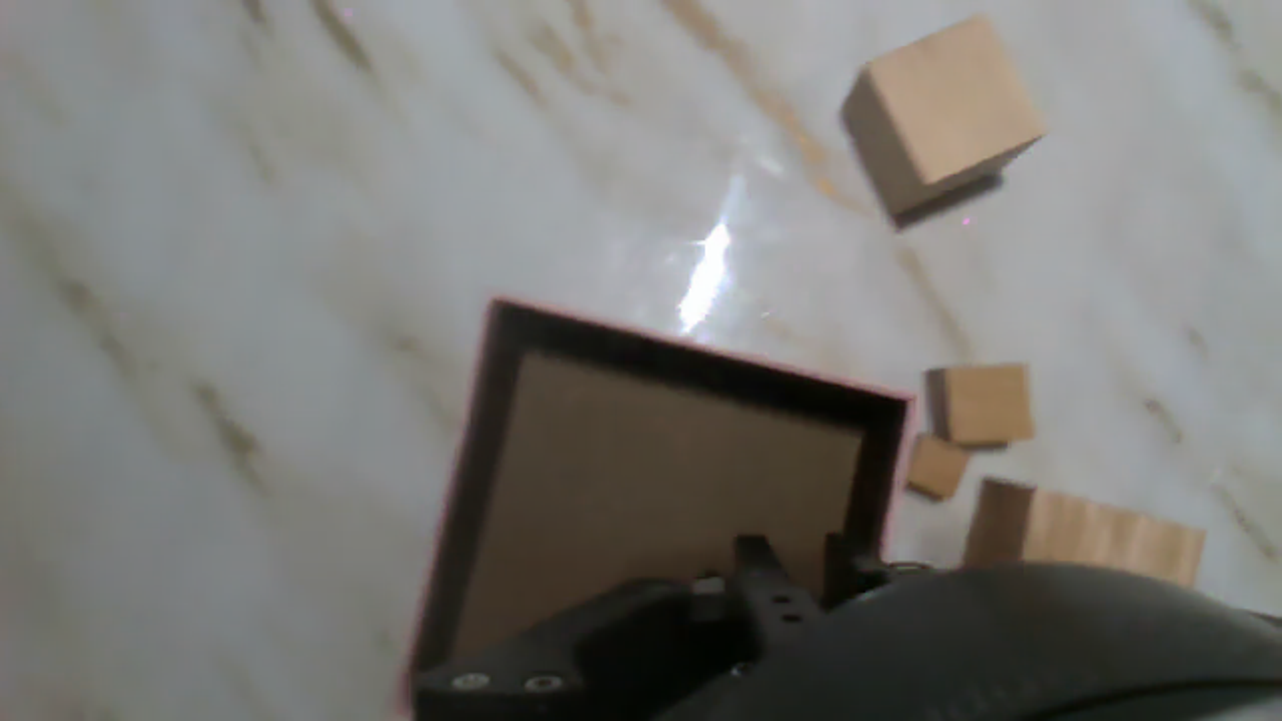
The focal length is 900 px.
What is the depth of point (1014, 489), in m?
0.330
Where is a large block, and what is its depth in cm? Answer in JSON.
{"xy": [1034, 523], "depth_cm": 31.0}
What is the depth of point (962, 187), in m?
0.374
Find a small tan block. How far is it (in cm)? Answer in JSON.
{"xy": [936, 467], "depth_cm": 34.6}
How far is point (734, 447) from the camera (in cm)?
36.7
